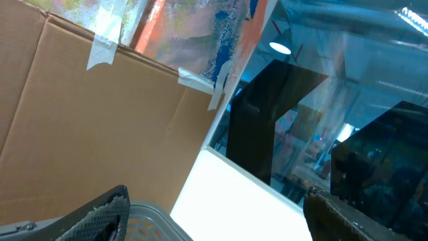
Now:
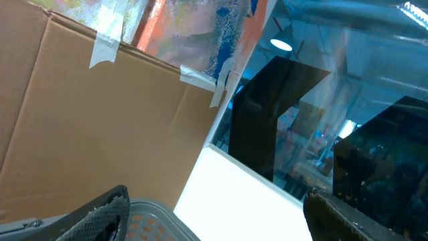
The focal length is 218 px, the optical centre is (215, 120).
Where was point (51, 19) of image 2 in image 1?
[49, 20]
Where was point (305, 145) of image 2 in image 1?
[304, 148]
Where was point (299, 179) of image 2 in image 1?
[297, 182]
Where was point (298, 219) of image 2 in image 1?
[296, 221]
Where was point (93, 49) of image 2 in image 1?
[91, 51]
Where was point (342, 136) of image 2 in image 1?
[340, 140]
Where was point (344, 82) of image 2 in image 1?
[343, 86]
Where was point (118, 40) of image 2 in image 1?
[116, 42]
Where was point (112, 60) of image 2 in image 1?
[110, 62]
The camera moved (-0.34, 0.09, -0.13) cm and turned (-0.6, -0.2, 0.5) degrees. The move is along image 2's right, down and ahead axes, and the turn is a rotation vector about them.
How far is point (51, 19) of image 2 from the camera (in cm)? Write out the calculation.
Same point in image 1: (49, 20)
Lens distortion: small
With the camera's turn undone = (49, 20) rotated by (0.6, 0.2, -0.5) degrees = (49, 19)
Shift in x = 49 - 51 = -2 px, too small to triangulate
Depth: about 35.7 cm
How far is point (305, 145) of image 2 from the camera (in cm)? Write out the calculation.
Same point in image 1: (304, 148)
Lens distortion: small
With the camera's turn undone = (304, 148) rotated by (0.6, 0.2, -0.5) degrees = (305, 145)
Shift in x = 305 - 305 = 0 px, too small to triangulate
Depth: about 71.6 cm
